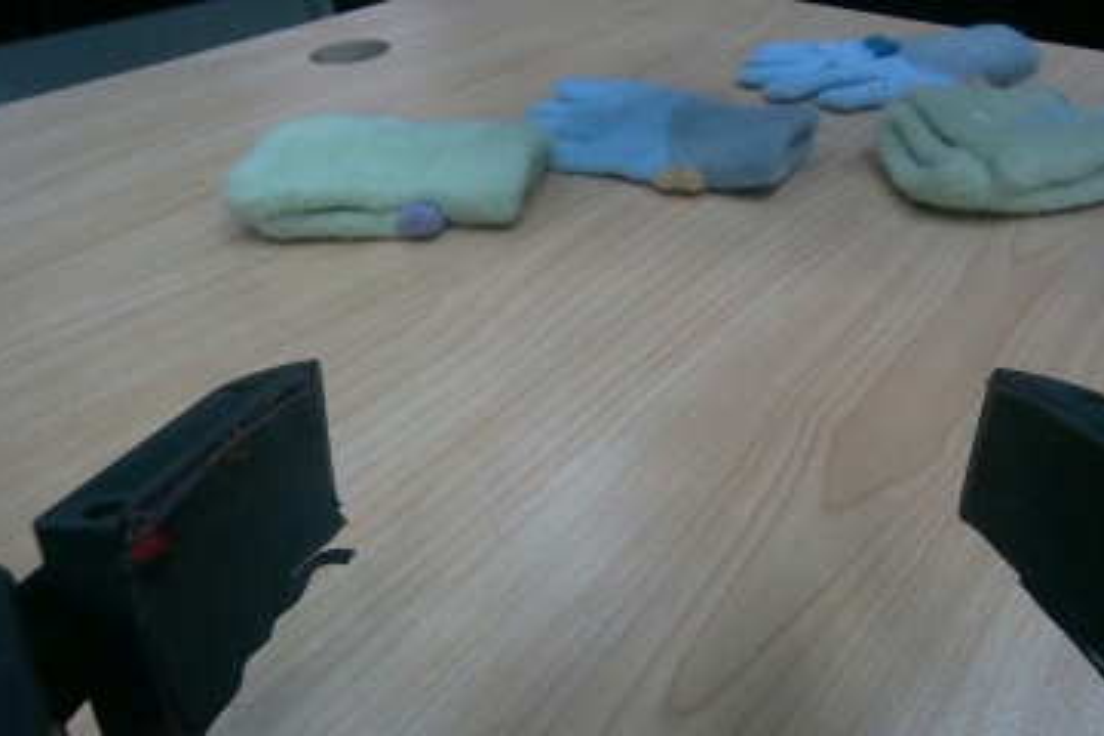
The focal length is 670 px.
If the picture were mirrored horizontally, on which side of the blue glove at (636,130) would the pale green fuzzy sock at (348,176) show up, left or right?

Right.

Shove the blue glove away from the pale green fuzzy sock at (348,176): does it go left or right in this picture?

Right.

